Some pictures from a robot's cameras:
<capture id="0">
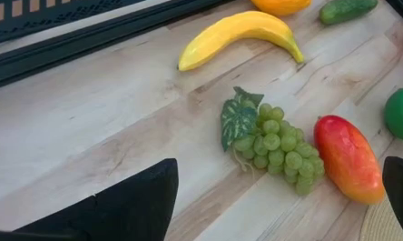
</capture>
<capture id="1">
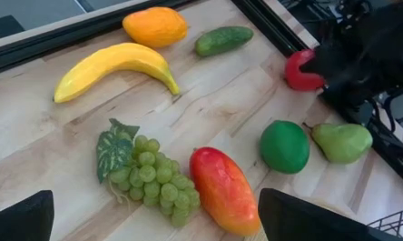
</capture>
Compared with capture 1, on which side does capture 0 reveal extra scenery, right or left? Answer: Left.
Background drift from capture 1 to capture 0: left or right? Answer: Right.
